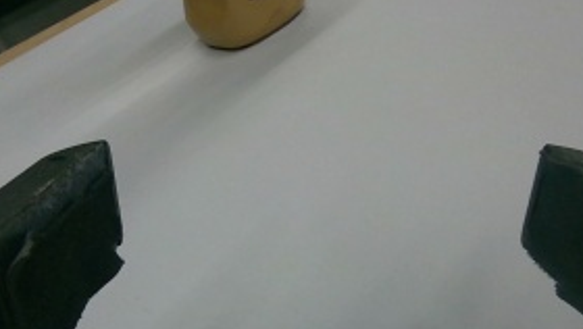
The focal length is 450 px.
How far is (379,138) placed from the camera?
8.18 inches

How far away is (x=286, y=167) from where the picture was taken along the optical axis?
0.207m

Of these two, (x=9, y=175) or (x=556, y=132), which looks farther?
(x=9, y=175)

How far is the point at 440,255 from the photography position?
15.5cm

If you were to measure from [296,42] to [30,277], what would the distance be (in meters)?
0.250

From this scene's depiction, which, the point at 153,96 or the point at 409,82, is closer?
the point at 409,82

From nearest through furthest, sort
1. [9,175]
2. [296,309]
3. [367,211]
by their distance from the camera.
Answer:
[296,309], [367,211], [9,175]

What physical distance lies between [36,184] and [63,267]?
0.051ft

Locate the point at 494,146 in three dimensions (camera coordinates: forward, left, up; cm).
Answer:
(18.7, -8.4, 0.7)

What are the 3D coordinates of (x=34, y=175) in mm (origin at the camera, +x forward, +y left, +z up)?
(82, 47, -2)

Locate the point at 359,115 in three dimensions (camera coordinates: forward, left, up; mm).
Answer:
(224, -33, 24)

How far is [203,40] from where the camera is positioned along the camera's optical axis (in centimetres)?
31.0

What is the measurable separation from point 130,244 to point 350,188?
0.320ft

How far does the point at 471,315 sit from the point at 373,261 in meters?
0.036

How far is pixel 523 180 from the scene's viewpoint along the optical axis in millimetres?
171

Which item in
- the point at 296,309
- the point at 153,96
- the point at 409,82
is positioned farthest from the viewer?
the point at 153,96

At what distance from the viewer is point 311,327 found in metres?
0.145

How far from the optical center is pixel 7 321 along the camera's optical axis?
64 mm

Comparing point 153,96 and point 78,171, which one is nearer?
point 78,171

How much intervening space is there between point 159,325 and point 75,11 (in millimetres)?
1784

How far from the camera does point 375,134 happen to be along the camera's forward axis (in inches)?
8.27

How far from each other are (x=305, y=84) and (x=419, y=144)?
0.274 feet

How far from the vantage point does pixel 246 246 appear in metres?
0.177
